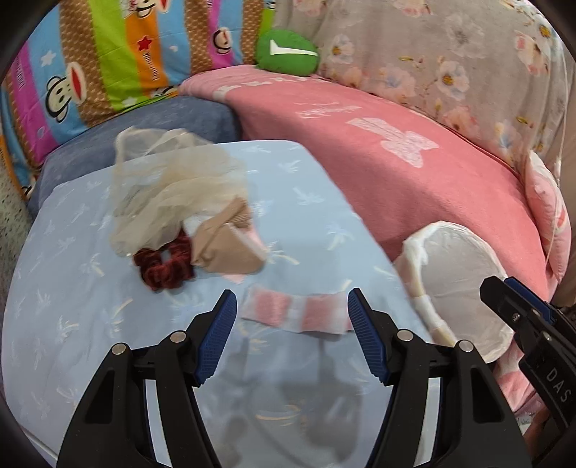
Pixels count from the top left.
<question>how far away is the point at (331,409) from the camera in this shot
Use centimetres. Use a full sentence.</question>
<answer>The point at (331,409) sits 15.1 centimetres from the camera.</answer>
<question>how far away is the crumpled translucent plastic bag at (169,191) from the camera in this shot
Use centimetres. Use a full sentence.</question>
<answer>The crumpled translucent plastic bag at (169,191) sits 19.5 centimetres from the camera.</answer>
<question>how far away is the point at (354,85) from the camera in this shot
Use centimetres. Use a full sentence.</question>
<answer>The point at (354,85) sits 94.0 centimetres from the camera.</answer>
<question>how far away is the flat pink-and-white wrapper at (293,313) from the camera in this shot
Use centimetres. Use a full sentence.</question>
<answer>The flat pink-and-white wrapper at (293,313) sits 21.4 centimetres from the camera.</answer>
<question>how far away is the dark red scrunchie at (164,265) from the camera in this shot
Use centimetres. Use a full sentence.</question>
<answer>The dark red scrunchie at (164,265) sits 20.3 centimetres from the camera.</answer>
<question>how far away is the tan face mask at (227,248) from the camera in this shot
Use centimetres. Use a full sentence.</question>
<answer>The tan face mask at (227,248) sits 20.9 centimetres from the camera.</answer>
